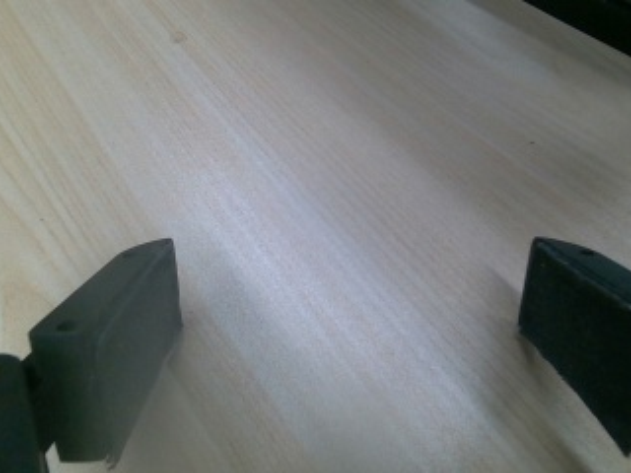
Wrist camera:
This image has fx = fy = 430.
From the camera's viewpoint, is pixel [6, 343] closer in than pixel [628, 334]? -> No.
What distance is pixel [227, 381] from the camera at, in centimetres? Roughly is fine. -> 10 cm.
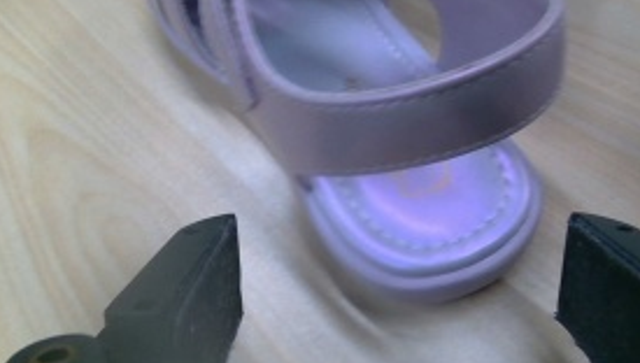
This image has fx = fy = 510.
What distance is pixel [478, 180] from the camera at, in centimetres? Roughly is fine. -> 12 cm.
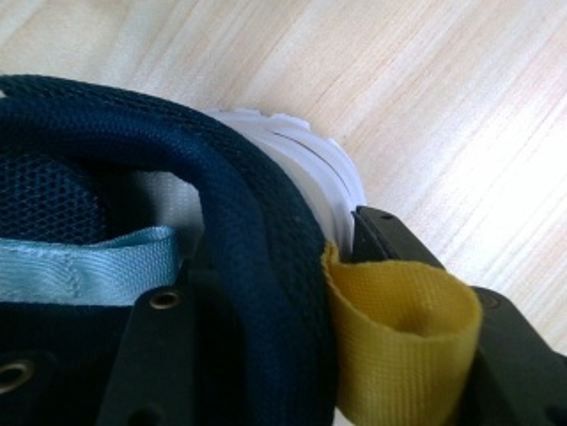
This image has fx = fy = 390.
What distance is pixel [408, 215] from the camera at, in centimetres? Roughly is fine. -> 16 cm.
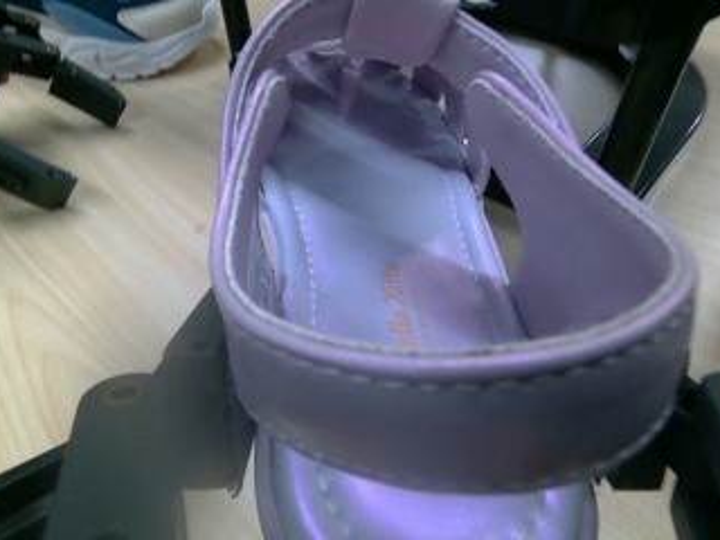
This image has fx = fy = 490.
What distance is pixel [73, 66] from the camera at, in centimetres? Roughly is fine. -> 27 cm.
